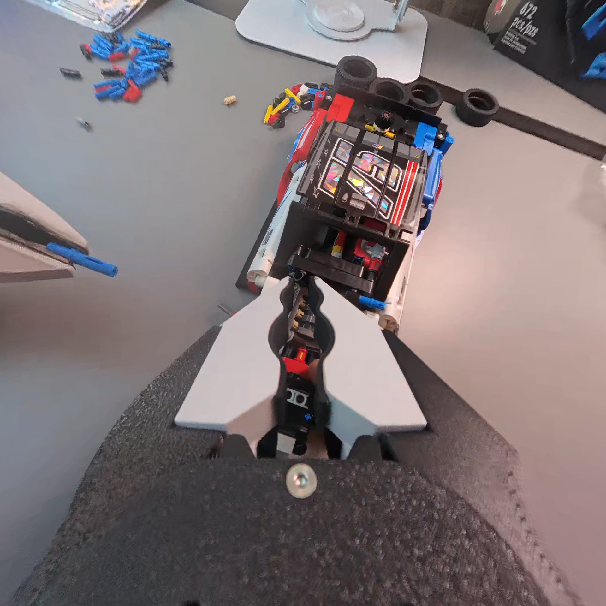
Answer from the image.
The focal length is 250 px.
Q: Need depth of point (x=37, y=38) from the camera.
A: 0.262 m
Q: farther from camera: point (x=539, y=229) or point (x=546, y=42)?
A: Point (x=546, y=42)
Q: does point (x=281, y=44) exceed 0.6 m in distance from the camera
True or false?
A: False
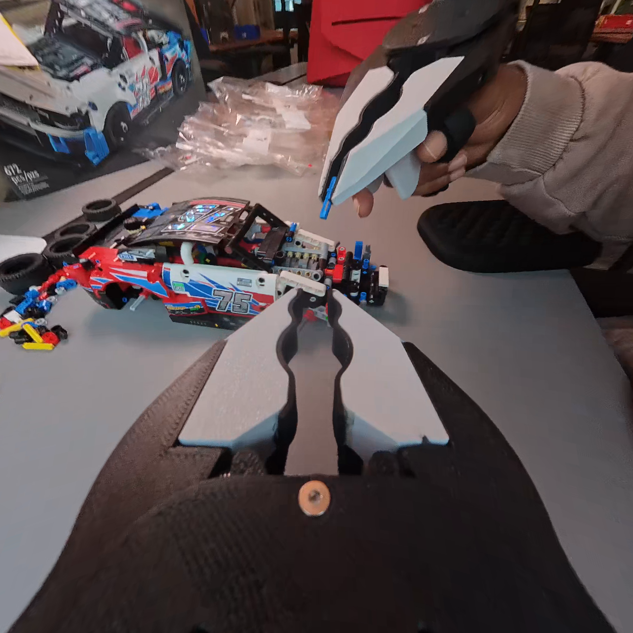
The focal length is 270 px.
Q: Need depth of point (x=270, y=279) from the camera.
A: 0.206 m
Q: farther from camera: point (x=302, y=101) or point (x=404, y=116)?
A: Point (x=302, y=101)
Q: does point (x=318, y=511) exceed 0.03 m in distance from the camera
True or false?
A: True
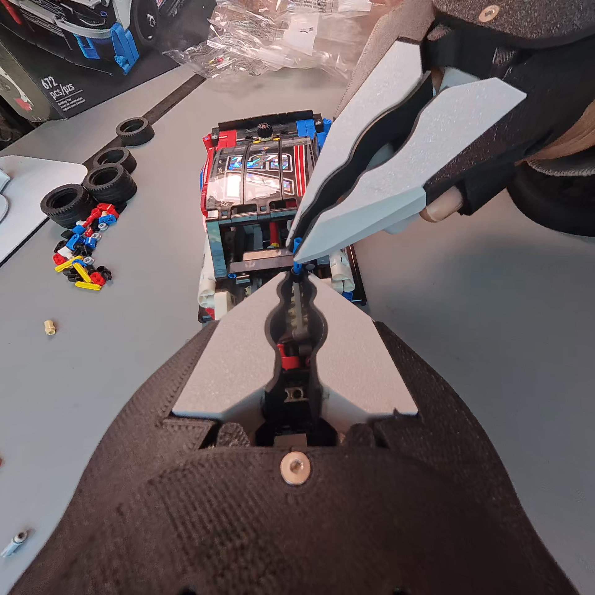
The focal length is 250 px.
Q: Need depth of point (x=546, y=2) from the camera.
A: 0.082 m
Q: farther from camera: point (x=14, y=482) or point (x=445, y=424)?
A: Point (x=14, y=482)
Q: does point (x=147, y=336) exceed 0.3 m in distance from the camera
True or false?
A: False
